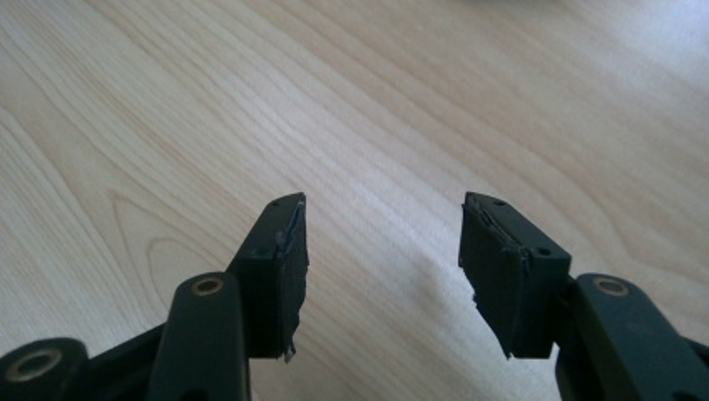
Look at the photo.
(1) Need the closer of the surface at (81,289) and the surface at (629,52) to the camera.
Solution: the surface at (81,289)
(2) Need the closer of the surface at (572,350) and the surface at (701,261) to the camera.
Solution: the surface at (572,350)
(3) Need the closer of the surface at (500,57) and the surface at (423,226) to the camera.
Solution: the surface at (423,226)
(4) The surface at (405,196) — depth?
Solution: around 150 millimeters
(5) Any idea how far the surface at (500,57) is from the surface at (629,52)?
Solution: around 59 millimeters
